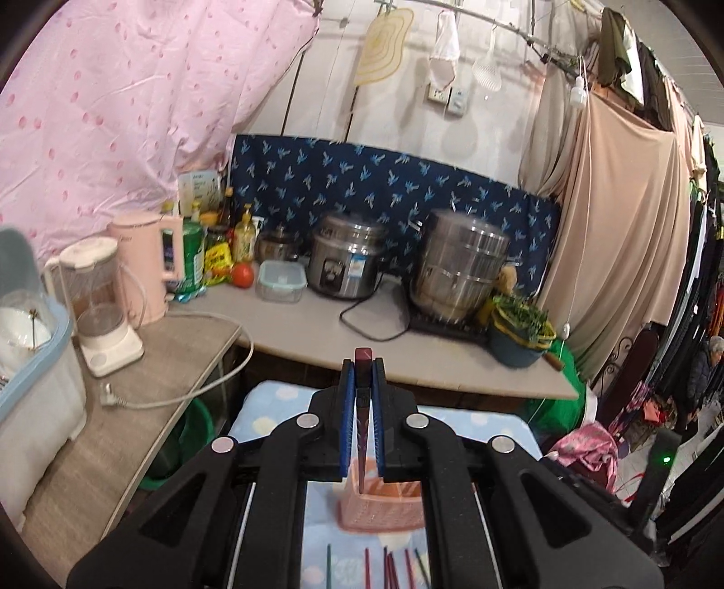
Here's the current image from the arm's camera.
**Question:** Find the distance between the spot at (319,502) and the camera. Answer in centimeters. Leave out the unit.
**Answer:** 35.1

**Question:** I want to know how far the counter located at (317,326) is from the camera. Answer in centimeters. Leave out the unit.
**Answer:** 76.0

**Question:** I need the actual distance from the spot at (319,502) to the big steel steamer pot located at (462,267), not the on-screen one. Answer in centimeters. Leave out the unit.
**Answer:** 67.9

